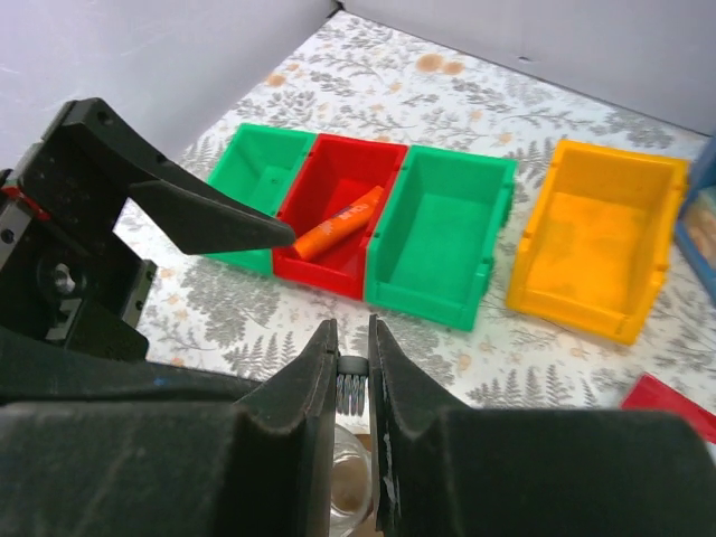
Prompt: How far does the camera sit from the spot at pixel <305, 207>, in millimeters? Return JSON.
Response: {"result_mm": 540}

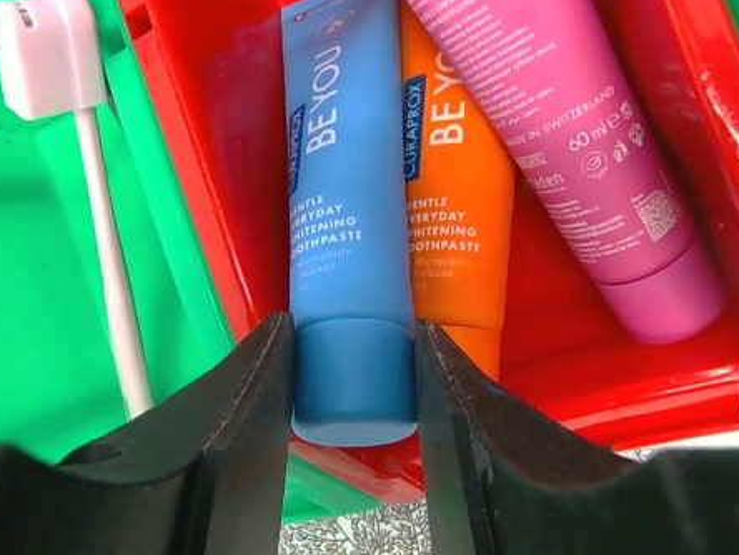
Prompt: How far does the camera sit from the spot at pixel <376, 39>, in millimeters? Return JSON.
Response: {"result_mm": 175}

